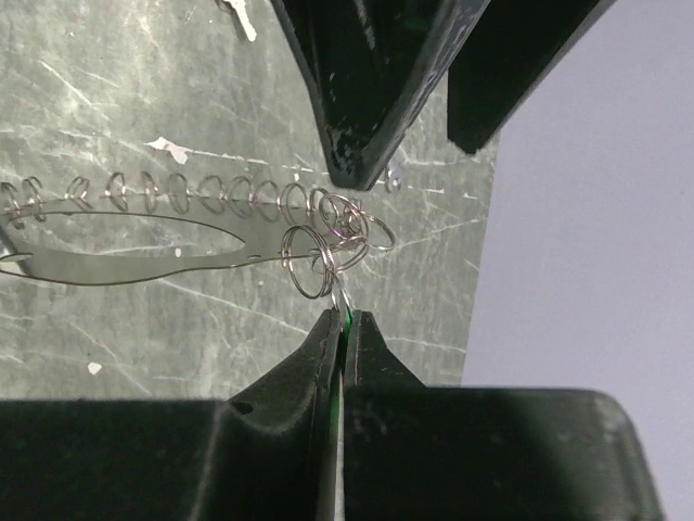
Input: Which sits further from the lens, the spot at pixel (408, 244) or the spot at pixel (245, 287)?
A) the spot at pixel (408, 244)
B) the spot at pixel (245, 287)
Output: A
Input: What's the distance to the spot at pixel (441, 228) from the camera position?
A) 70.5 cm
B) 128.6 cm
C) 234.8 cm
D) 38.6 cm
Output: A
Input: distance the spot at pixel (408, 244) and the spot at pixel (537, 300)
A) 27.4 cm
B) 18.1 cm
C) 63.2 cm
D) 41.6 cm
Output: A
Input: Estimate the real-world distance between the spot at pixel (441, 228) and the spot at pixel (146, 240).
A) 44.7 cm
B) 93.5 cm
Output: A
